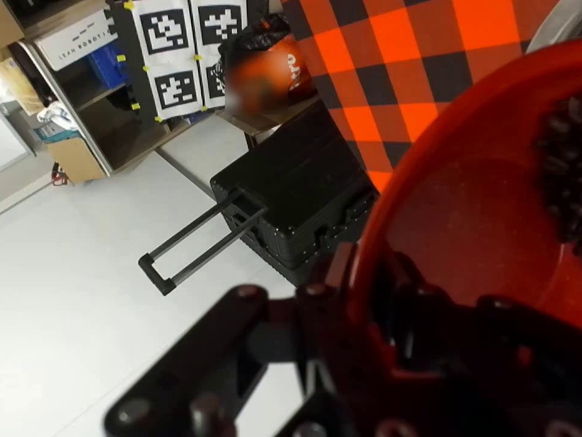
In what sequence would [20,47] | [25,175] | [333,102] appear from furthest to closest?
1. [25,175]
2. [20,47]
3. [333,102]

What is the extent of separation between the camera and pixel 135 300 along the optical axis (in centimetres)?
176.4

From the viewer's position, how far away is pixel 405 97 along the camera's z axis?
1.401 ft

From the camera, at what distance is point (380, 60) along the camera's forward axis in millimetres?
423

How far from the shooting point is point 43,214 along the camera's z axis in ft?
6.831

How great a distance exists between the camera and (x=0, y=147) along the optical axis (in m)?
2.231

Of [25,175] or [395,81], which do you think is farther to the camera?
[25,175]

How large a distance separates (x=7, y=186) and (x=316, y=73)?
225.5 cm

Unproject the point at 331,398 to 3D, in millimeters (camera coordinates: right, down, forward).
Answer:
(8, 35, 86)

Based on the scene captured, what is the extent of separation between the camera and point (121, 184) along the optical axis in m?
2.106

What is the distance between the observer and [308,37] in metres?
0.480

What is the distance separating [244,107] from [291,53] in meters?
0.277

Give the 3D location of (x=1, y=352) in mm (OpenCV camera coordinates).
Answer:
(-1136, 528, 1707)

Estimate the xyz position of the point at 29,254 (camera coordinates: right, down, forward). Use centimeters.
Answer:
(-118.0, 16.0, 196.6)

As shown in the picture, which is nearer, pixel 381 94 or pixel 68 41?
pixel 381 94

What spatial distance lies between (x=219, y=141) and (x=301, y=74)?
60.0cm

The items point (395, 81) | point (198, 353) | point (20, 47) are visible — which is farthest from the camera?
point (20, 47)

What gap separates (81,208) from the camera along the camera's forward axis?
2.065 metres

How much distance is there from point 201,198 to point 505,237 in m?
1.864

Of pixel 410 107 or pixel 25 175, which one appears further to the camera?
pixel 25 175

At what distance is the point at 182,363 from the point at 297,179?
139.7 cm

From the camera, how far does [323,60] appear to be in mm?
486

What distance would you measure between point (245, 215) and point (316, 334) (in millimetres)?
1413
